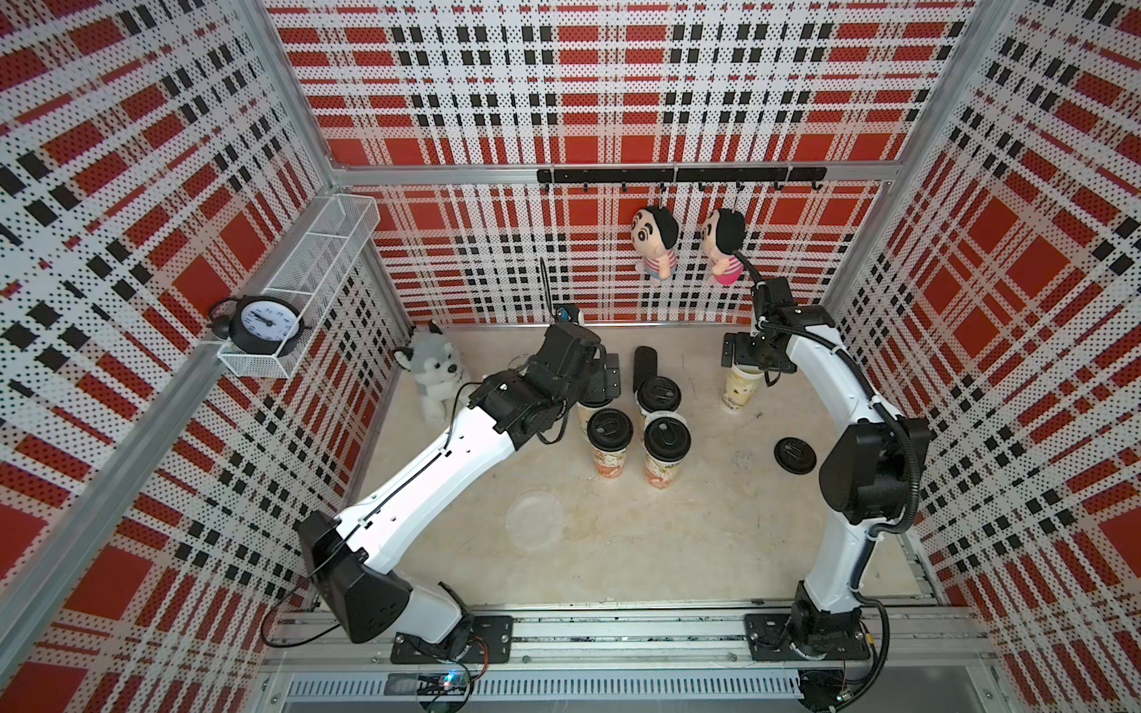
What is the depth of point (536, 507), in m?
0.901
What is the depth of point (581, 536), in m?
0.868
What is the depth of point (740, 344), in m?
0.842
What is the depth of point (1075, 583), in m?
0.613
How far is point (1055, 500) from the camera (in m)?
0.635
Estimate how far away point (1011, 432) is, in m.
0.703
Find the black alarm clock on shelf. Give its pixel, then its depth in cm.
(269, 327), 65.2 cm
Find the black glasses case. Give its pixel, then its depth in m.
(646, 359), 1.137 m
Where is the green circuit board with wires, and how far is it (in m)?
(451, 682), 0.704 m
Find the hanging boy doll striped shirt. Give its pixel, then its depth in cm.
(655, 233), 92.9 cm
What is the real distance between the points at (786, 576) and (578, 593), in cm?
39.5
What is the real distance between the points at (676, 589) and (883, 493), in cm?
42.9
